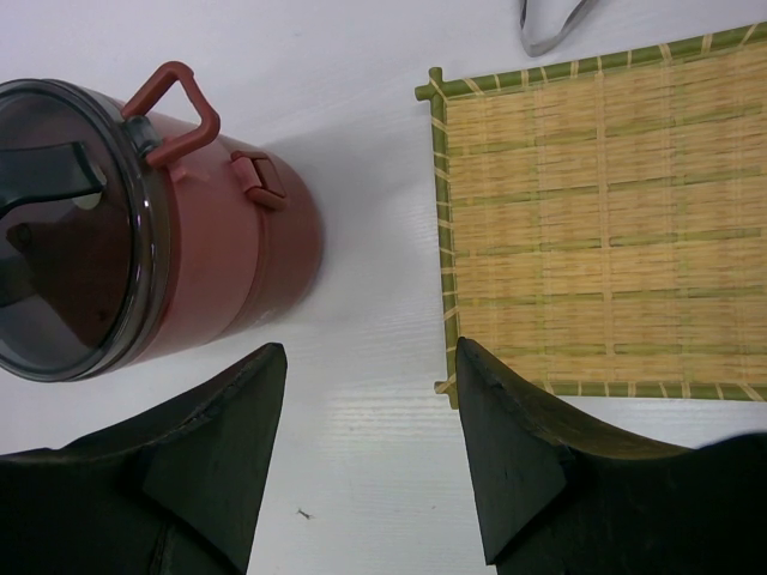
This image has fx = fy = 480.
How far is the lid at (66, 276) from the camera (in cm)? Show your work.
Actual size ≈ 13.0 cm
Edge pixels: (66, 96), (66, 377)
Apparent size = 377 - 96 = 281 px
Depth = focal length × actual size / apparent size = 480 × 13.0 / 281 = 22.2 cm
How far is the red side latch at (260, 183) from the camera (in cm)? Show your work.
Actual size ≈ 3.6 cm
Edge pixels: (245, 151), (273, 208)
Apparent size = √((273 - 245)² + (208 - 151)²) = 64 px
Depth = focal length × actual size / apparent size = 480 × 3.6 / 64 = 27.0 cm
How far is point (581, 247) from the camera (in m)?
0.303
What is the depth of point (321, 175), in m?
0.362
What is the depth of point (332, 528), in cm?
38.8
